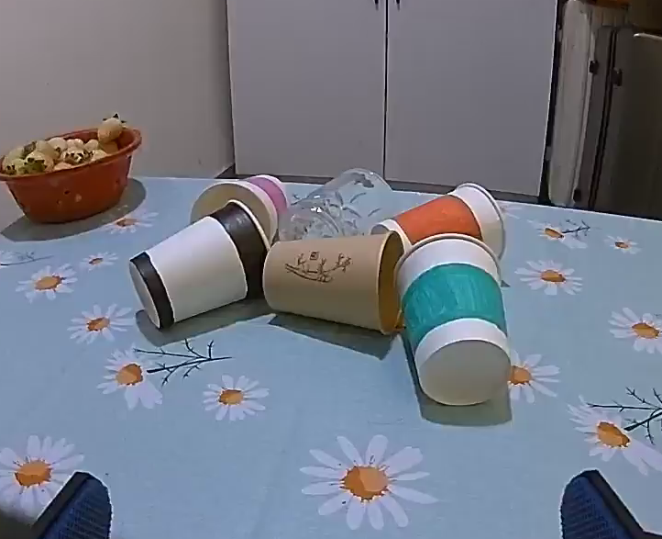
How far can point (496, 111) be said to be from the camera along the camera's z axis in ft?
5.321

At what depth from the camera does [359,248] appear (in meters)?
0.370

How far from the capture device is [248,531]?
243 mm

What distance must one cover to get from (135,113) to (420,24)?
33.62 inches

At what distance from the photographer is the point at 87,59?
1085 mm

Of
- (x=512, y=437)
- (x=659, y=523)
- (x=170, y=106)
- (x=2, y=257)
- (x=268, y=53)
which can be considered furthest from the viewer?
(x=268, y=53)

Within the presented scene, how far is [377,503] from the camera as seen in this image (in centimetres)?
25.8

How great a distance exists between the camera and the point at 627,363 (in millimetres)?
353

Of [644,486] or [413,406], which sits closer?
[644,486]

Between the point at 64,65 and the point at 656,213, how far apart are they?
1.322 meters

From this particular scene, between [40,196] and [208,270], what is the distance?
0.968 feet

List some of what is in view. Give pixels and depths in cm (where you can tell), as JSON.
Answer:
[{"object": "orange-sleeved cup", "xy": [445, 220]}, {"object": "clear glass", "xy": [339, 202]}, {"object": "brown paper cup", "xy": [335, 277], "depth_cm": 36.6}, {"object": "red bowl", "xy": [69, 185], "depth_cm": 55.4}, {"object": "pink-banded cup", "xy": [243, 199]}, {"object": "teal-sleeved cup", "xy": [454, 326], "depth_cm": 30.3}]

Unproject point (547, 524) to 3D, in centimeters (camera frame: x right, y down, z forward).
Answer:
(10.6, 12.2, 24.0)

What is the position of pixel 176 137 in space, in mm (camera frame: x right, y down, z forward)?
(-437, -382, 1540)

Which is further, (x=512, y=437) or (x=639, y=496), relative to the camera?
(x=512, y=437)

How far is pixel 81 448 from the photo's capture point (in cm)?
28.9

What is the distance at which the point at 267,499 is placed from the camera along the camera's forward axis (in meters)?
0.260

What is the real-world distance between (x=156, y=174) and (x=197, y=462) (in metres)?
1.283
